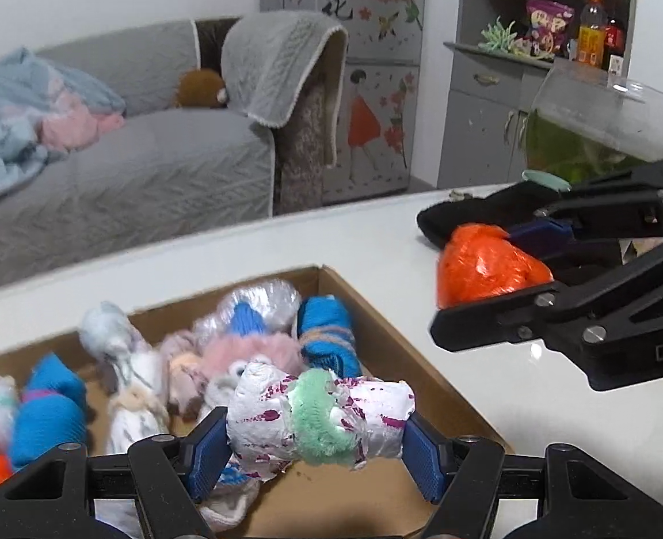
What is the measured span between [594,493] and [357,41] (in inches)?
62.82

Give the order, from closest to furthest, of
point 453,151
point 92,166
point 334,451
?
point 334,451 < point 92,166 < point 453,151

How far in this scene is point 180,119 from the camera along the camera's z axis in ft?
4.237

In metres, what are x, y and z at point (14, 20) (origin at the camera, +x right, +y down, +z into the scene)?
(-1.162, -0.989, 1.077)

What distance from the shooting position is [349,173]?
1.661 meters

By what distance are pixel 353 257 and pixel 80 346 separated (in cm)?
29.3

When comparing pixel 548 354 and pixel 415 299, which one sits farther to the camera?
pixel 415 299

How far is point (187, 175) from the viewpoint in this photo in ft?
3.590

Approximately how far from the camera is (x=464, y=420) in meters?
0.232

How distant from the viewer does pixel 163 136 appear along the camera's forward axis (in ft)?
3.800

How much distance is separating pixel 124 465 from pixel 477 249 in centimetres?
14.1

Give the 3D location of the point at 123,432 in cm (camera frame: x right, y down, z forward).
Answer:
(-12.1, 9.1, 21.5)

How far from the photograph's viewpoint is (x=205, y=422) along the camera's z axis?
0.422 ft

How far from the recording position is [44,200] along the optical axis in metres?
0.909

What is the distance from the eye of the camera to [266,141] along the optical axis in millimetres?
1183

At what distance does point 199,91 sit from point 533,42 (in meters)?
1.154

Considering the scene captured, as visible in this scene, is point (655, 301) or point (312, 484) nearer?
point (655, 301)

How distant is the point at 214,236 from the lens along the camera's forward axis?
496mm

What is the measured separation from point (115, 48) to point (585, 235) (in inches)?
65.47

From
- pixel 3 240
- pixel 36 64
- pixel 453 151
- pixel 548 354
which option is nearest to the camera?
pixel 548 354

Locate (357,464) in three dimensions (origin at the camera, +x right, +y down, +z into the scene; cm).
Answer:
(0.9, 6.7, 13.8)

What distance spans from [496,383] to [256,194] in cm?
102.7

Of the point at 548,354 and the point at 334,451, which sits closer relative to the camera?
the point at 334,451
